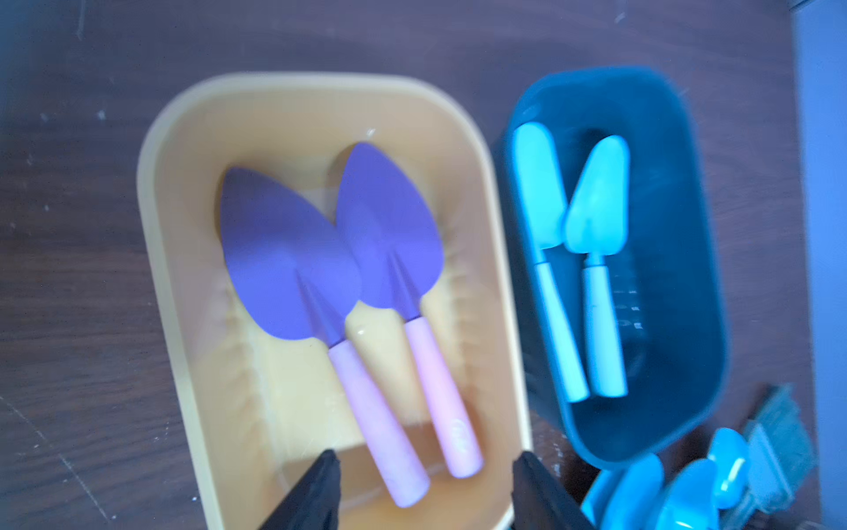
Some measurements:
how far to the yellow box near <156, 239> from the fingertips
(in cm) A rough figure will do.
~13 cm
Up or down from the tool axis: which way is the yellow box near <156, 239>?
up
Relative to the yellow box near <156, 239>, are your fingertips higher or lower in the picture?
lower
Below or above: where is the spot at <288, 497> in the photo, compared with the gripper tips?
below
